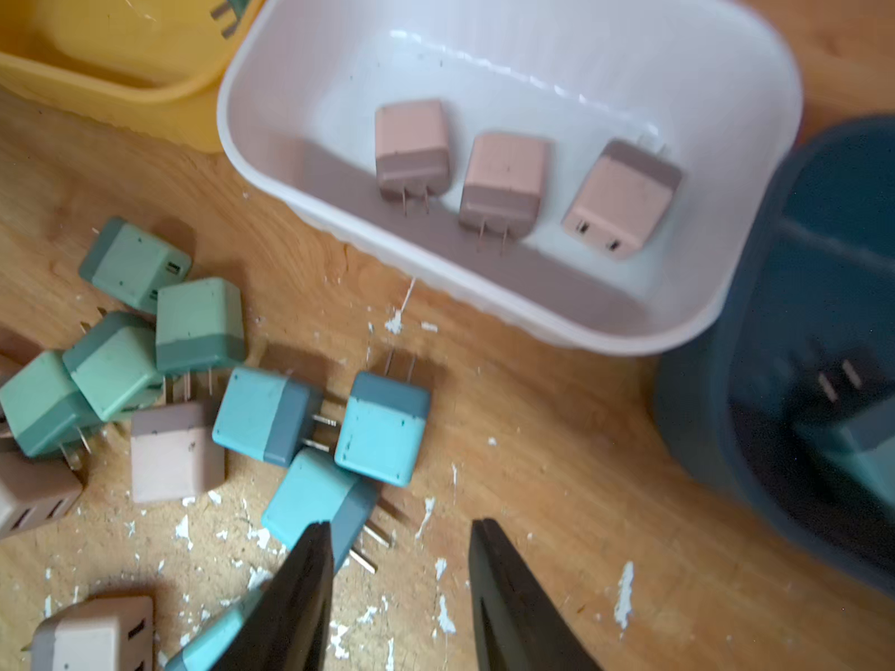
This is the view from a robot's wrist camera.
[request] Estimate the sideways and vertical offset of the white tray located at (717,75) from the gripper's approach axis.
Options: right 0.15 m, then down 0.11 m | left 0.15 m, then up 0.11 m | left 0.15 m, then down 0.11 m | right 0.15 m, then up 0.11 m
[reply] right 0.15 m, then up 0.11 m
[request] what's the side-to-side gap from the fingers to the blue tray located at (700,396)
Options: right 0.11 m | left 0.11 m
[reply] right 0.11 m
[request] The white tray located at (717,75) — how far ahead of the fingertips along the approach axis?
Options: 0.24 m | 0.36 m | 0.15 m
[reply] 0.15 m
